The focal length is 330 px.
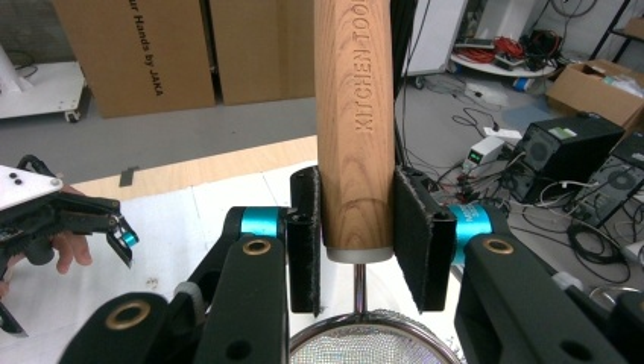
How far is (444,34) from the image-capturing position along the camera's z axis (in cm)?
231.2

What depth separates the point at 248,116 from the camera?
1.956 meters

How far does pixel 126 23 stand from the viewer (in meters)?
1.552

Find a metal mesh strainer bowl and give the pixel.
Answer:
(372, 346)

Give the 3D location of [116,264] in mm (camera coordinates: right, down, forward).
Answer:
(-289, 117, 461)

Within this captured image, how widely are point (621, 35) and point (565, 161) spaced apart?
5.235 feet

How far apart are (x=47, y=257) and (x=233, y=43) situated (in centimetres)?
164.2

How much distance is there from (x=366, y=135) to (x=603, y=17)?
10.789 ft

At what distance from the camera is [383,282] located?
1.487ft

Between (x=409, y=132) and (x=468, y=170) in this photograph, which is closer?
(x=468, y=170)

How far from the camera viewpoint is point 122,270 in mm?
455

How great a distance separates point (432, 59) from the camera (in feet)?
7.931

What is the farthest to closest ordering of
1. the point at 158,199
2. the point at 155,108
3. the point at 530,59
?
the point at 530,59
the point at 155,108
the point at 158,199

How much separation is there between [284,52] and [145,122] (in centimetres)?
88.3

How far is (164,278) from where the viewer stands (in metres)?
0.449

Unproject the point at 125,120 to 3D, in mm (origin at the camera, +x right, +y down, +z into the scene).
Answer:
(-1100, -343, 1840)

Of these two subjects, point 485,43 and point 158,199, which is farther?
point 485,43

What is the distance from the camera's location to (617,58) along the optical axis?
250.2 cm
